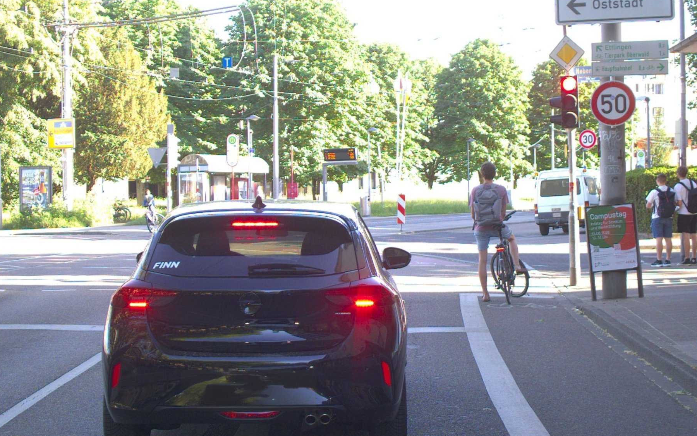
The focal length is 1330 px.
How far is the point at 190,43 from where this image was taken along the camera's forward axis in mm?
74549

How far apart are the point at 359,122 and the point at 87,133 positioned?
25857mm

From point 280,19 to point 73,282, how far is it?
55.3 meters

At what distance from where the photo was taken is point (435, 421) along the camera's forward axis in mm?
8857

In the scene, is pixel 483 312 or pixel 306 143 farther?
pixel 306 143

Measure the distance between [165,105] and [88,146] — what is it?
932 cm

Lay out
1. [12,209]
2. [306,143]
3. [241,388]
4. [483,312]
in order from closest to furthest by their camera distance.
[241,388] → [483,312] → [12,209] → [306,143]

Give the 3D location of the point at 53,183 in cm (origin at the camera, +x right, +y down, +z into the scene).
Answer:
(-1250, -144, 5619)

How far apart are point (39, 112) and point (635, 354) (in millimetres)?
51351

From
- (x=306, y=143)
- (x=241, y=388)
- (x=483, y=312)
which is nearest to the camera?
(x=241, y=388)

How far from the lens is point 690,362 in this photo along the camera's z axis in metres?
10.8

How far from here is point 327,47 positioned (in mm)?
74672

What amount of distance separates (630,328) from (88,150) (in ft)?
176

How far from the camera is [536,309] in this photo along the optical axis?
17.0 m

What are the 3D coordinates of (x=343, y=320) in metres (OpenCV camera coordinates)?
(-0.03, 0.53, 6.93)

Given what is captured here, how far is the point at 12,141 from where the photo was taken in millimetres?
59321

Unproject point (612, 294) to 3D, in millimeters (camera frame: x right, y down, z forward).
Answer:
(3820, 1103, 19270)

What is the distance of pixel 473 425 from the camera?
868cm

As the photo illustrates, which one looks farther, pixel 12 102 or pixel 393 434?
pixel 12 102

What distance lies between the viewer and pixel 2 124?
60097 mm

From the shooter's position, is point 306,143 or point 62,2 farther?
point 306,143

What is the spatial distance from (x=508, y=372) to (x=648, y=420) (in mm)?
2279

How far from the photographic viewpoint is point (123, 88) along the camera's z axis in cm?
6608
